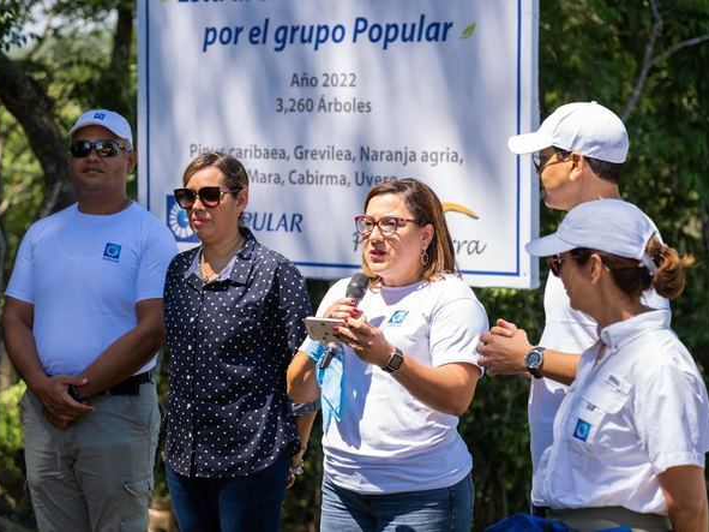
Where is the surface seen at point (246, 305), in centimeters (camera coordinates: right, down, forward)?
(-36, 13, 394)

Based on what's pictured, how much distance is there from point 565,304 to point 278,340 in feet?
3.32

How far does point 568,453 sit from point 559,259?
468 mm

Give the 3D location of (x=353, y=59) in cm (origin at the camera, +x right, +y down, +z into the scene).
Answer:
(-1, -91, 521)

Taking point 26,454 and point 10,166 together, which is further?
point 10,166

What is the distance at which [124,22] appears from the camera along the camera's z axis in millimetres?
9546

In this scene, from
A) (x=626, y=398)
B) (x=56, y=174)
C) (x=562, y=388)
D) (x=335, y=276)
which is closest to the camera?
(x=626, y=398)

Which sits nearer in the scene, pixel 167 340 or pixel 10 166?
pixel 167 340

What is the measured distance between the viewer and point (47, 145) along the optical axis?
780 cm

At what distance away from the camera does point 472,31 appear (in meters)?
4.95

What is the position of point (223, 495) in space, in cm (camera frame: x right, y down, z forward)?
(-44, 76, 395)

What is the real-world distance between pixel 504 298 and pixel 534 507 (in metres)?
4.02

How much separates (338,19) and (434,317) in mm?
2158

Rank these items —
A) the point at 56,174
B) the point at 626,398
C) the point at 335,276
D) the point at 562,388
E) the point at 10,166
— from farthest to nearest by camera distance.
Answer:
the point at 10,166 > the point at 56,174 > the point at 335,276 > the point at 562,388 > the point at 626,398

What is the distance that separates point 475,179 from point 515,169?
17cm

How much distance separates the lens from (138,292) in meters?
4.46

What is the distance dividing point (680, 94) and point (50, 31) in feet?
18.7

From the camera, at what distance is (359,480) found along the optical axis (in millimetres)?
3564

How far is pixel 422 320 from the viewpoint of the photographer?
139 inches

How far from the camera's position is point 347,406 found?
3.60 meters

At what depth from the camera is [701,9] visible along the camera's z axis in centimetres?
749

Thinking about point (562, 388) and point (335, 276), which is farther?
point (335, 276)

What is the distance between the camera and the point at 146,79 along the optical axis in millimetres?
5734
